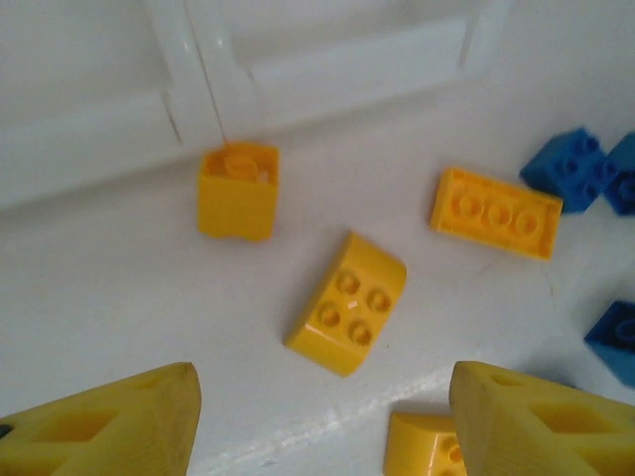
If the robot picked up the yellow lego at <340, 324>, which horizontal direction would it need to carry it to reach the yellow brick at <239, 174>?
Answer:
Left.
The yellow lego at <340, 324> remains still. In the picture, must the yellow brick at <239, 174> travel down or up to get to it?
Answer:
Down.
